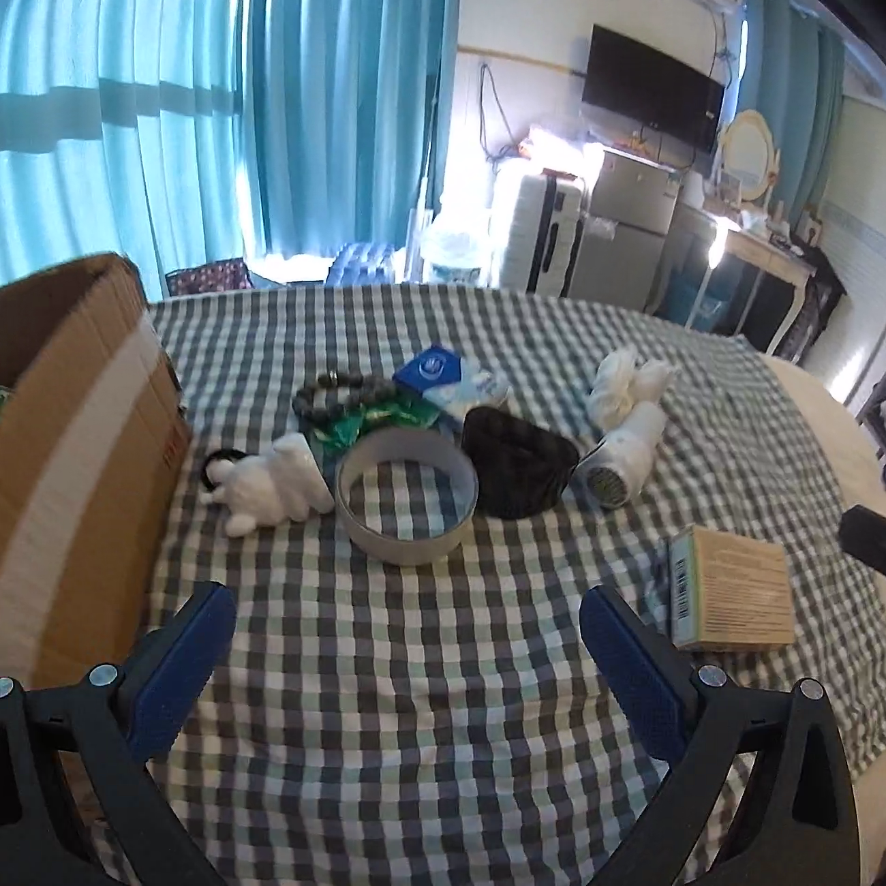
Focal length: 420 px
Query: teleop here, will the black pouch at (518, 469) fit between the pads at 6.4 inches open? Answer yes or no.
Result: yes
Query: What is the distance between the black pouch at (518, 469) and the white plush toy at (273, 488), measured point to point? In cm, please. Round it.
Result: around 14 centimetres
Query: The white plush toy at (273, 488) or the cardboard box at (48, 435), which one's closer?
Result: the cardboard box
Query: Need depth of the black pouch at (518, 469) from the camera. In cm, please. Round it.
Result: around 24 centimetres
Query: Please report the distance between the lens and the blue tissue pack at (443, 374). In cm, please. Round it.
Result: around 30 centimetres
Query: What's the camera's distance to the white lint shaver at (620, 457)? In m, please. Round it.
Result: around 0.24 metres
